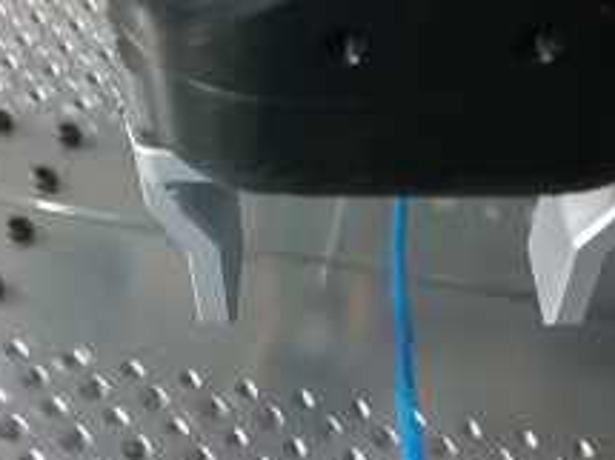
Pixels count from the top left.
Prompt: Distance of point (193,18) relative to point (30,12) in cm?
Response: 40.2

Prompt: What's the depth of point (81,152) in this frame in cm?
Response: 37.6

Prompt: Looking at this photo, what's the depth of point (30,12) in cm?
Response: 44.6

Prompt: How much greater is the camera distance to point (101,127) than to point (313,84) in cm?
Response: 31.1

